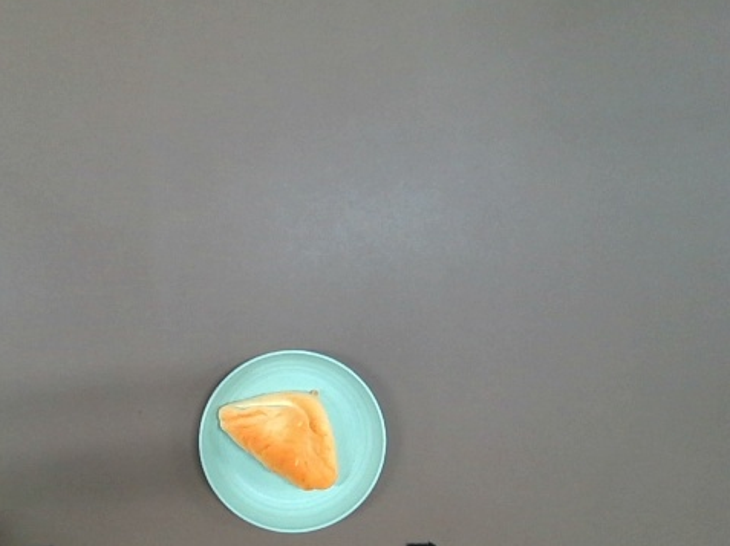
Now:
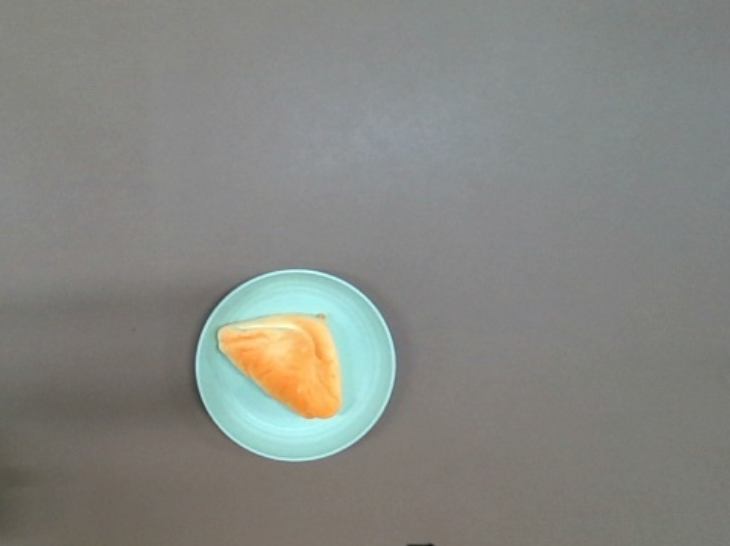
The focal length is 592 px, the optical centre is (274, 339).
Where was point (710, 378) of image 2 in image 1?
[684, 434]
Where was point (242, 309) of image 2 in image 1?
[240, 389]
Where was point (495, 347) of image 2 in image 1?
[478, 414]
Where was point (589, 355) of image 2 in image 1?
[568, 417]
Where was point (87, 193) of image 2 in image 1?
[97, 289]
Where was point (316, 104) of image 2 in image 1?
[299, 204]
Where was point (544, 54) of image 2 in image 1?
[496, 152]
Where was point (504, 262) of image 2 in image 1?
[479, 334]
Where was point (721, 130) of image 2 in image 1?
[660, 210]
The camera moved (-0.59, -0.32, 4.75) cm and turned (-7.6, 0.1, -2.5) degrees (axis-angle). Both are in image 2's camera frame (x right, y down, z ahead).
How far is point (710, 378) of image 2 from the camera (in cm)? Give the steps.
Match in image 1: (684, 434)
Lens distortion: small
Without the rotation = (684, 434) rotated by (7.6, -0.1, 2.5) degrees = (674, 372)
Parallax in x = 674 - 710 = -36 px
Pixels from centre = 674 - 274 = 400 px
Depth = (focal length * move right - pixels from centre * move ahead) / parallax = (592 * (-0.59) - 400 * 4.75) / (-36) = (-349.28 - 1900) / (-36) = -2249.28 / (-36) = 62.5 cm
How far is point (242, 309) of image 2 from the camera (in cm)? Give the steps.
Match in image 1: (240, 389)
Lens distortion: small
Without the rotation = (240, 389) rotated by (7.6, -0.1, 2.5) degrees = (239, 309)
Parallax in x = 239 - 242 = -3 px, too small to triangulate
Estimated depth ≈ 59.0 cm
